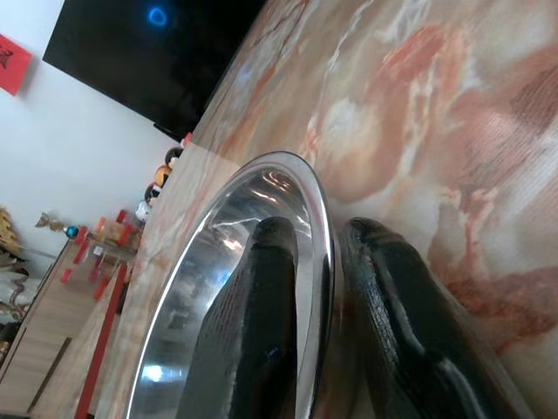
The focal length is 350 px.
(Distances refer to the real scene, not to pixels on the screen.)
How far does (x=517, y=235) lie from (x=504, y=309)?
20mm

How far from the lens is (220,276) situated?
0.21 metres

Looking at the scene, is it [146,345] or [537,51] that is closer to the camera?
[537,51]

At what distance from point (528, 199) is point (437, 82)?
7.8 cm

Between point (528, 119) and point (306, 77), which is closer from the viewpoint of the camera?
point (528, 119)

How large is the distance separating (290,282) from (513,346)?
0.181 ft

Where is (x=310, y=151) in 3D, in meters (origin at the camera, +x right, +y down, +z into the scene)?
(0.018, -0.036, 0.220)

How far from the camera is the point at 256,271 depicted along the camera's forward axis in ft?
0.23

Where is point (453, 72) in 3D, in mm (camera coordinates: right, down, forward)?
(72, -57, 146)

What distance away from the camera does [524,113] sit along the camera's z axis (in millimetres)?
108

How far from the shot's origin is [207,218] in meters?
0.21

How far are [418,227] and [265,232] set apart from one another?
60mm

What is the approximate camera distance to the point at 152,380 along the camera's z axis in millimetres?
191

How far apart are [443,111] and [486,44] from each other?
1.16 inches

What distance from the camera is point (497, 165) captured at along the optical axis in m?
0.11

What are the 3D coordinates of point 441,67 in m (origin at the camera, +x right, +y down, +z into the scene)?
(0.071, -0.063, 0.155)

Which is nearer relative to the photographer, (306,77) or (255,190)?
(255,190)

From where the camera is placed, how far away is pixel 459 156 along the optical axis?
12.3cm

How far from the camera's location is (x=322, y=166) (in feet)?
0.65

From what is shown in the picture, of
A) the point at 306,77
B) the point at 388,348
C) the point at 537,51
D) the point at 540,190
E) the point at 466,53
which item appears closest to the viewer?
the point at 388,348

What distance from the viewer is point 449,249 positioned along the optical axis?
0.10 metres

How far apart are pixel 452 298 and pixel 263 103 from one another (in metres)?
0.36

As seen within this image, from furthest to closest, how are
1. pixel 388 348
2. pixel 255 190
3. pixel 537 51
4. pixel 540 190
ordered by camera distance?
pixel 255 190
pixel 537 51
pixel 540 190
pixel 388 348
